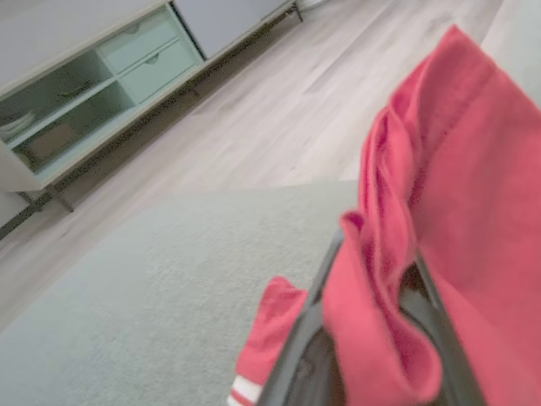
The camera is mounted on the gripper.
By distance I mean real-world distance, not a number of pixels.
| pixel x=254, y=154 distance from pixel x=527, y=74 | 1.161 m |
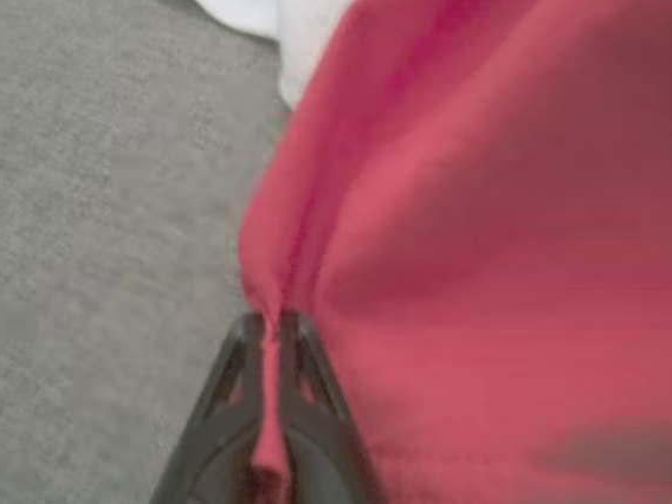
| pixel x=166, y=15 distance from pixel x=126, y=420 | 0.110 m |
